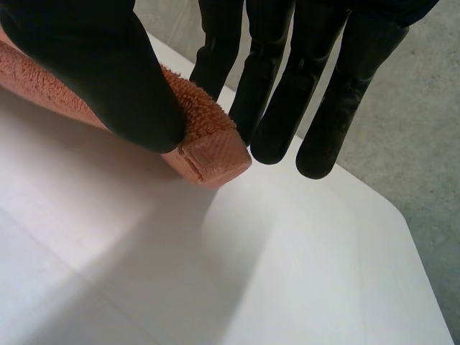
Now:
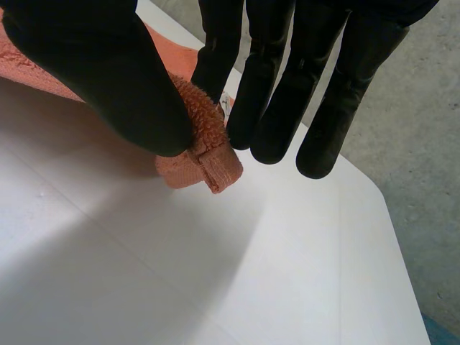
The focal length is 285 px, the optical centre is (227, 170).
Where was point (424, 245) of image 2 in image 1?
[455, 269]
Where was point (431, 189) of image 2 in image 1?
[456, 209]
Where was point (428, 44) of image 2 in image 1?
[438, 62]
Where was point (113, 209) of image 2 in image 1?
[119, 274]
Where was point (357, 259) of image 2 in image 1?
[382, 299]
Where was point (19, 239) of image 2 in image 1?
[20, 324]
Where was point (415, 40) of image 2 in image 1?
[424, 59]
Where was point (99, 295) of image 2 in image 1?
out of view
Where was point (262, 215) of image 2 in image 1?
[276, 261]
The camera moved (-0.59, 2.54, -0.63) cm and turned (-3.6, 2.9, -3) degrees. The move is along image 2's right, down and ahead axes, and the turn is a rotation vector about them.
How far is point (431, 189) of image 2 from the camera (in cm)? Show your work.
Match in image 1: (456, 209)
Lens distortion: small
With the camera's turn undone = (456, 209) rotated by (3.6, -2.9, 3) degrees = (430, 201)
Disparity in y = 201 - 189 = 12 px
Pixels from centre = 201 - 170 = 31 px
Depth = (focal length · move down - pixels from centre · move ahead) / disparity = (285 · 2.54 - 31 · (-0.63)) / 12 = (723.9 - (-19.53)) / 12 = 743.43 / 12 = 62.0 cm
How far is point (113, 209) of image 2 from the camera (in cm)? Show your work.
Match in image 1: (119, 274)
Lens distortion: small
With the camera's turn undone = (119, 274) rotated by (3.6, -2.9, 3) degrees = (100, 250)
Disparity in y = 250 - 209 = 41 px
Pixels from centre = 250 - 170 = 80 px
Depth = (focal length · move down - pixels from centre · move ahead) / disparity = (285 · 2.54 - 80 · (-0.63)) / 41 = (723.9 - (-50.4)) / 41 = 774.3 / 41 = 18.9 cm
